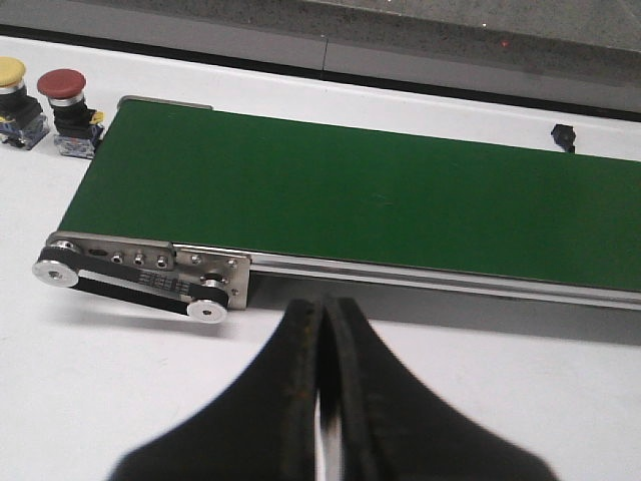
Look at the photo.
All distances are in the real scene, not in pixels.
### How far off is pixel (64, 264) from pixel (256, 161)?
0.156 m

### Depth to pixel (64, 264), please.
0.308 m

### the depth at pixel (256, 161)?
0.394 m

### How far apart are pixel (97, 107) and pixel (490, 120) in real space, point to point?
0.443 m

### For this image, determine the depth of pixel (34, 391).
0.322 m

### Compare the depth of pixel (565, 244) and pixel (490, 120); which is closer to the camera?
pixel (565, 244)

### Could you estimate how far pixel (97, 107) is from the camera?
0.516 m

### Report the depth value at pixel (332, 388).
0.094 m

